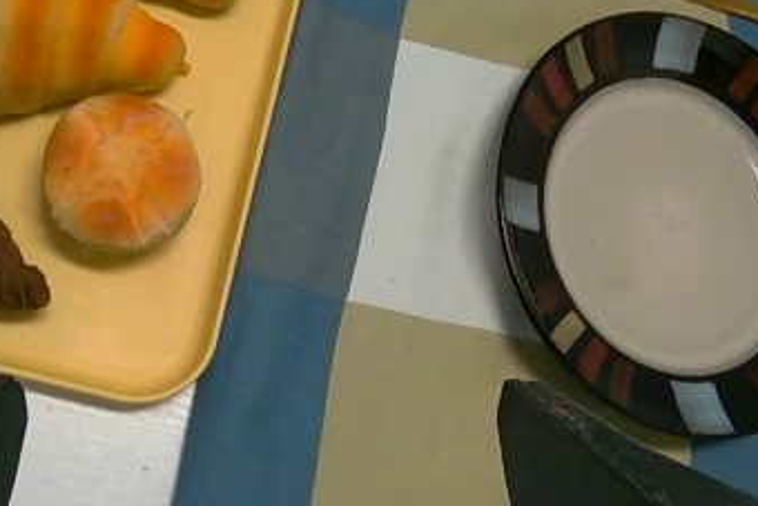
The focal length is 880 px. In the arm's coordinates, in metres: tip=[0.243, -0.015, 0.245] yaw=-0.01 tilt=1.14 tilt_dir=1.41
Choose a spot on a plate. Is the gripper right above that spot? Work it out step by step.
Plate: pixel (678, 219)
Spot straight below the gripper: (106, 463)
Offset right in the picture ≈ 0.288 m
Offset up in the picture ≈ 0.130 m
Picture right, in the arm's axes = (cos(yaw), sin(yaw)) = (cos(-0.01), sin(-0.01)) = (1.000, -0.010)
Picture up, in the arm's axes = (-sin(yaw), cos(yaw)) = (0.010, 1.000)
Move = offset right × picture right + offset up × picture up = 0.288 × (1.000, -0.010) + 0.130 × (0.010, 1.000) = (0.289, 0.127) m
New position = tip + move = (0.243, -0.015) + (0.289, 0.127) = (0.532, 0.112) m
Length of the move = √(0.289² + 0.127²) = 0.316 m
Lined up (within 0.02 m)? 0.316 ≥ 0.02, so no
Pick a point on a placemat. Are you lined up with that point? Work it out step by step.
Placemat: pixel (342, 504)
Spot straight below the gripper: (106, 463)
Offset right in the picture ≈ 0.103 m
Offset up in the picture ≈ -0.016 m
Picture right, in the arm's axes = (cos(yaw), sin(yaw)) = (cos(-0.01), sin(-0.01)) = (1.000, -0.010)
Picture up, in the arm's axes = (-sin(yaw), cos(yaw)) = (0.010, 1.000)
Move = offset right × picture right + offset up × picture up = 0.103 × (1.000, -0.010) + (-0.016) × (0.010, 1.000) = (0.103, -0.017) m
New position = tip + move = (0.243, -0.015) + (0.103, -0.017) = (0.346, -0.032) m
Length of the move = √(0.103² + (-0.017)²) = 0.104 m
Lined up (within 0.02 m)? 0.104 ≥ 0.02, so no
